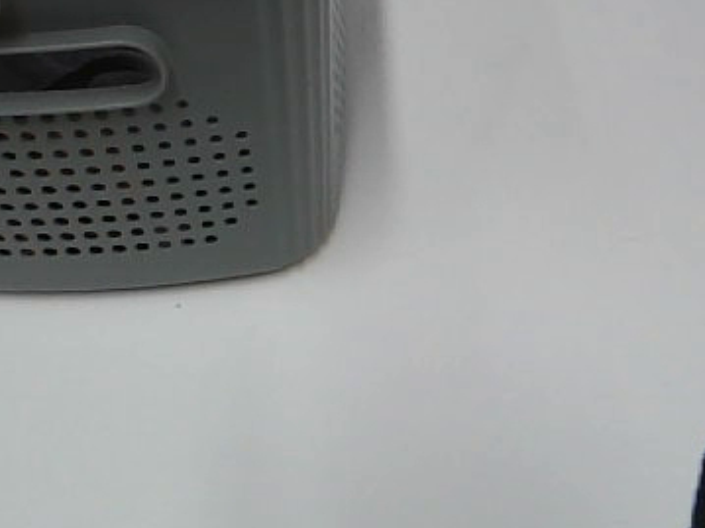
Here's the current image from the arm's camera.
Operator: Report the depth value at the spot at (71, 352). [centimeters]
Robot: 44.4
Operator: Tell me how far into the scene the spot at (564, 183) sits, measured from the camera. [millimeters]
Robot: 493
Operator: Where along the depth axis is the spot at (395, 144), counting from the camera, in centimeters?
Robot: 51.8
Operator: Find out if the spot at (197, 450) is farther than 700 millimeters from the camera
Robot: no
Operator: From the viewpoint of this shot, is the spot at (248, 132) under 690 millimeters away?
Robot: yes
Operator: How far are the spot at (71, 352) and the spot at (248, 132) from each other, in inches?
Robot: 5.6
